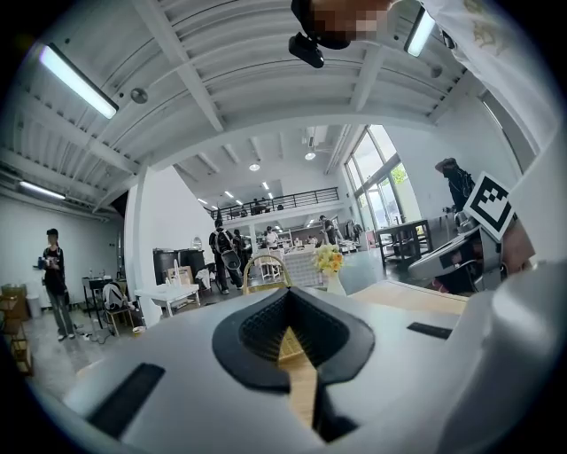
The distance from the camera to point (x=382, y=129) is 3.09 meters.
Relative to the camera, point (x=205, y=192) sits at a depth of 6.01 meters.
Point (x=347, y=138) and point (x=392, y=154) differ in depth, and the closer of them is point (x=392, y=154).
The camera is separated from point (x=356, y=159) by 5.00 meters.
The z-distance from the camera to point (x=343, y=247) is 5.03 meters.
